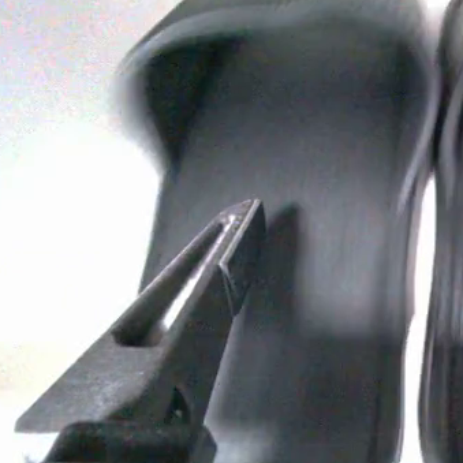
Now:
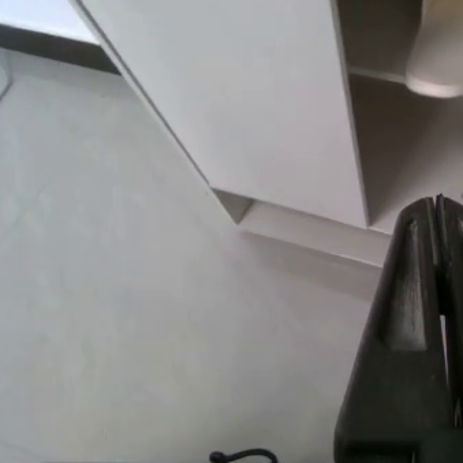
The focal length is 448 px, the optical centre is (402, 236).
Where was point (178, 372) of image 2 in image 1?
out of view
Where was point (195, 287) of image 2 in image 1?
out of view
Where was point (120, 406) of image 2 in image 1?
out of view
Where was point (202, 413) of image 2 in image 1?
out of view
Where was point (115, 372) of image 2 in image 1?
out of view
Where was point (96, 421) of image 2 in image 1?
out of view
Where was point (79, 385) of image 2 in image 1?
out of view
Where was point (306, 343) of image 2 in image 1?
out of view
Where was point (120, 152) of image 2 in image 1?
out of view
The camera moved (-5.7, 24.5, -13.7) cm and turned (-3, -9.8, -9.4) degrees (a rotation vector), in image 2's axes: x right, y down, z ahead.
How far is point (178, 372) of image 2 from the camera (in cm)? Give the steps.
In image 1: out of view, so can't triangulate
Estimated depth ≈ 66.2 cm
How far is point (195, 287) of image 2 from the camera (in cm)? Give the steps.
In image 1: out of view, so can't triangulate
Estimated depth ≈ 72.1 cm
